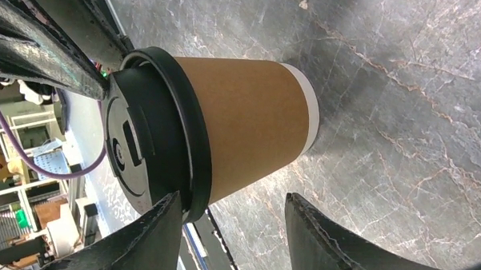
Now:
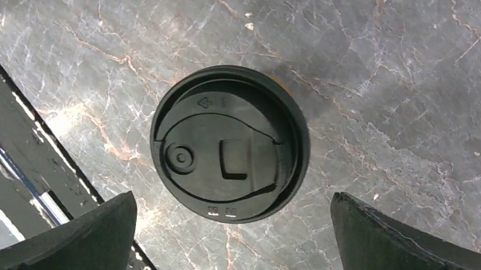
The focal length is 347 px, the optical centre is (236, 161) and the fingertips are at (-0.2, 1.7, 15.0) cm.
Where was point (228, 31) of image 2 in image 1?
[284, 18]
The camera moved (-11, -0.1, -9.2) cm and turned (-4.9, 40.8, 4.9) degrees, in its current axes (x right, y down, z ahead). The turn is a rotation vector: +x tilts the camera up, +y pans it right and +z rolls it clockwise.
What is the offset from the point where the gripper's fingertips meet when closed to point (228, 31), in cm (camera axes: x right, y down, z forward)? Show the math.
Match in image 1: (284, 18)
Lens distortion: small
Without the rotation = (284, 18) rotated by (4.9, -40.8, -4.9) degrees = (-12, -44)
Shift in x = -12 − 228 = -240 px
Pixels from centre = -12 − 236 = -248 px
Depth = (focal length × move right − pixels from centre × move ahead) ÷ shift = (347 × (-11) − (-248) × (-9.2)) ÷ (-240) = (-3817 − 2281.6) ÷ (-240) = -6098.6 ÷ (-240) = 25.4 cm
Right of the camera = (x − centre x) × depth ÷ focal length = (228 − 236) × 25.4 ÷ 347 = -0.6 cm
Down from the camera = (y − centre y) × depth ÷ focal length = (31 − 161) × 25.4 ÷ 347 = -9.5 cm
From the fingertips = (right, down, depth) − fingertips = (-0.6, -9.5, 25.4) − (-0.2, 1.7, 15.0) = (-0.4, -11.2, 10.4) cm
If I closed now, would that point be between the fingertips? no
